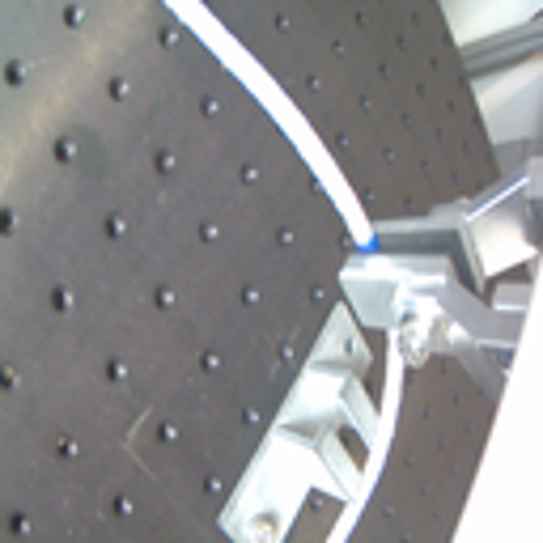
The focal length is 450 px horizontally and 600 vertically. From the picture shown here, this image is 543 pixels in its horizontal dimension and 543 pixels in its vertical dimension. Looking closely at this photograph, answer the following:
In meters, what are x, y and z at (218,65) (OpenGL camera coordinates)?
(-0.018, 0.057, -0.156)

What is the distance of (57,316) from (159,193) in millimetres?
44

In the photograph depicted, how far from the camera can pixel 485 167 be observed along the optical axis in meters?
0.279

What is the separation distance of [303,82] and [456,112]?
0.126 metres

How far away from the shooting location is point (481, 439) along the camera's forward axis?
0.274 m

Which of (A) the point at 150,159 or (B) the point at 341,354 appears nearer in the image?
(A) the point at 150,159

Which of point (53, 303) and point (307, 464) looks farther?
point (307, 464)

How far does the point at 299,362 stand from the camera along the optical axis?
0.177 metres

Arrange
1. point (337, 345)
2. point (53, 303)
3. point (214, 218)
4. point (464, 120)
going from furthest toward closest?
1. point (464, 120)
2. point (337, 345)
3. point (214, 218)
4. point (53, 303)

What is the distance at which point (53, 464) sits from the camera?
120mm

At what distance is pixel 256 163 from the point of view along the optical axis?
0.542 ft

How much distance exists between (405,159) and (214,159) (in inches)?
4.42

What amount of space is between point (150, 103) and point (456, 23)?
0.858 m

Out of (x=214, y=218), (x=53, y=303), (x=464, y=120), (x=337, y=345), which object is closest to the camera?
(x=53, y=303)

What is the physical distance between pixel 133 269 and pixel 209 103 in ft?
0.171

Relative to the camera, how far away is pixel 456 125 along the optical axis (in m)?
0.255

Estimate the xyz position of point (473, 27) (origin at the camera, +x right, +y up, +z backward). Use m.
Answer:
(0.407, 0.370, -0.794)

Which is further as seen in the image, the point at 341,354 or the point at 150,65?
the point at 341,354

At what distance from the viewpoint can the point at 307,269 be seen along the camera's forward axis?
180mm

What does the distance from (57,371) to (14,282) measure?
2.3cm

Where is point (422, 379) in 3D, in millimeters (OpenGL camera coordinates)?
(82, -42, -230)

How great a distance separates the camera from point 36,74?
0.386 ft

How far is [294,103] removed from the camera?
17.7 cm
